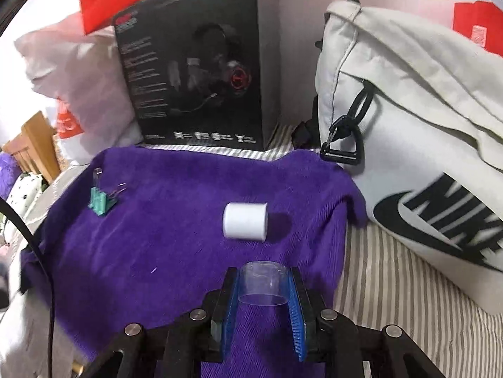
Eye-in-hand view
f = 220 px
(1) The white roll at (246, 221) width (m)? A rough figure will do.
Solution: roughly 0.03 m
(2) Roughly how far is the purple towel at (146, 262) from the white roll at (246, 221) in the actual scene (m)? A rough figure will do.
Solution: roughly 0.10 m
